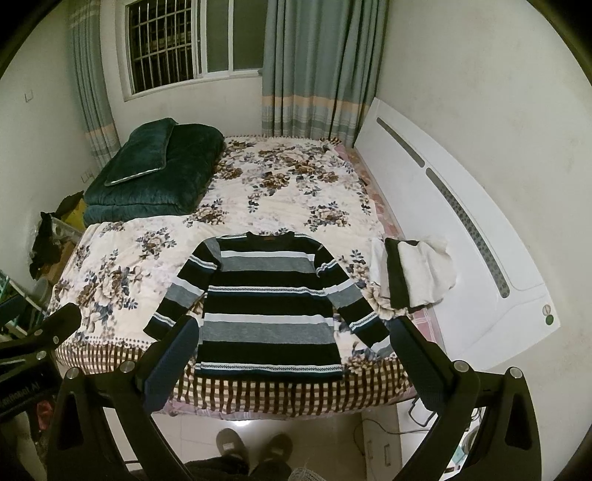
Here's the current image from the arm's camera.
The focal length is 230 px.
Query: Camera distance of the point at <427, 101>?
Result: About 33.9 in
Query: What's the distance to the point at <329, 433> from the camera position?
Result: About 34.3 in
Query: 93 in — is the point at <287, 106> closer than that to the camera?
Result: Yes
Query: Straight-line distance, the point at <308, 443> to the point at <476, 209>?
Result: About 50.1 in
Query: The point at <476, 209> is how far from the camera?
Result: About 25.6 in
